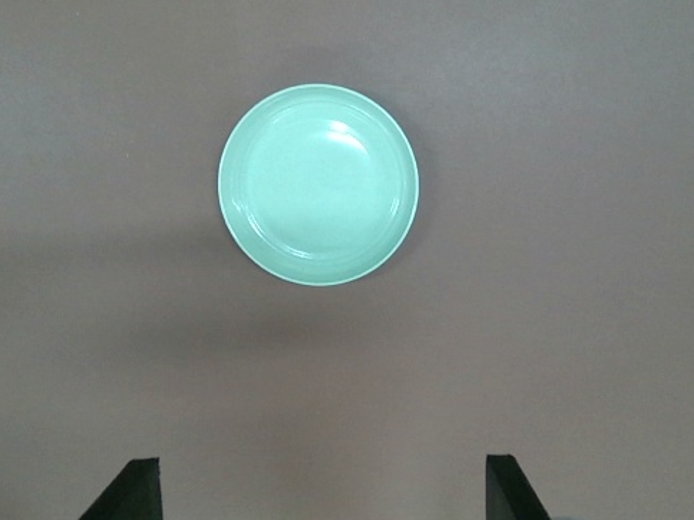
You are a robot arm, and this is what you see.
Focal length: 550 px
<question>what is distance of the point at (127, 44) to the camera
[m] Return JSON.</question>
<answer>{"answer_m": 0.547}</answer>
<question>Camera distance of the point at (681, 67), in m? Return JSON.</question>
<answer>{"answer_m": 0.529}</answer>
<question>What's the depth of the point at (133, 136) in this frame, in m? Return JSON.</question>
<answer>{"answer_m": 0.565}</answer>
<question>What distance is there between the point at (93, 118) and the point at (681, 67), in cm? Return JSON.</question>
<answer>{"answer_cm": 58.7}</answer>
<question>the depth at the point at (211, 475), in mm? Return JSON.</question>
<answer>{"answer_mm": 642}</answer>
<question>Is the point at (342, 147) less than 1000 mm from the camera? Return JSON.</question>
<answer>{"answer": true}</answer>
